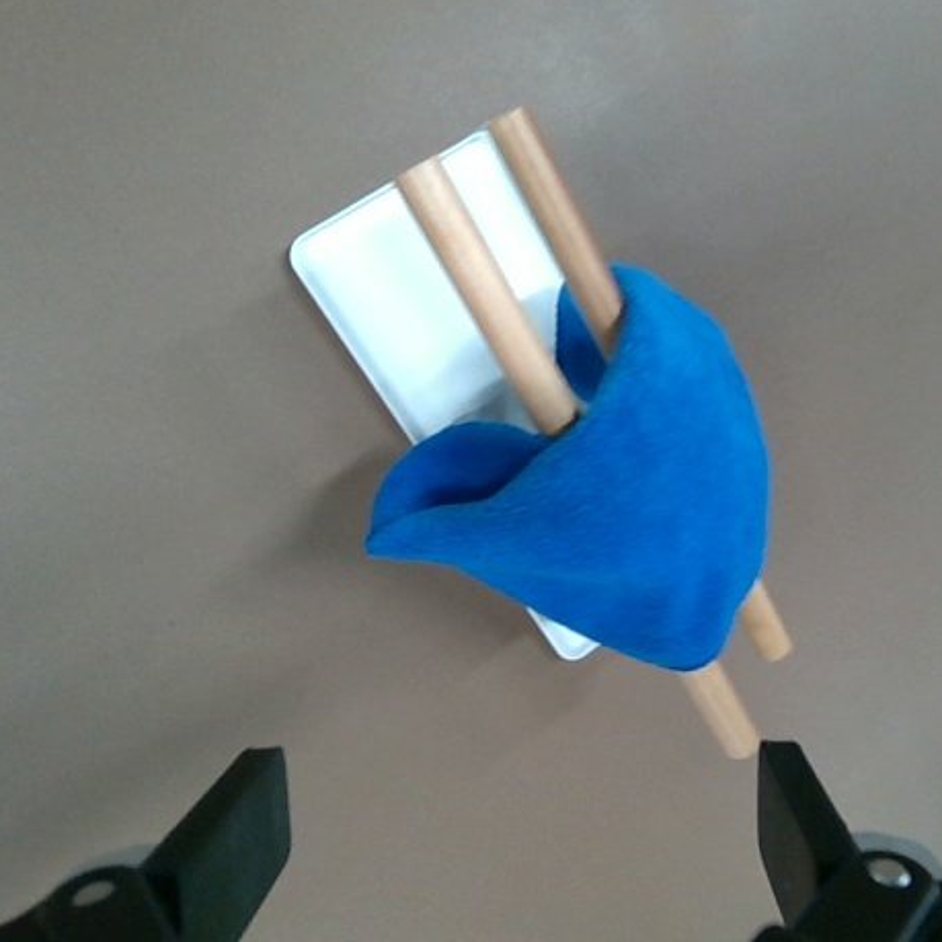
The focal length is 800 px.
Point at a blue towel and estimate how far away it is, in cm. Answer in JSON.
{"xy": [622, 526], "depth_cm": 24.7}
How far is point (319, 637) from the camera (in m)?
0.363
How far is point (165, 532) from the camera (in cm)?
33.1
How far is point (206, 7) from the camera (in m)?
0.303
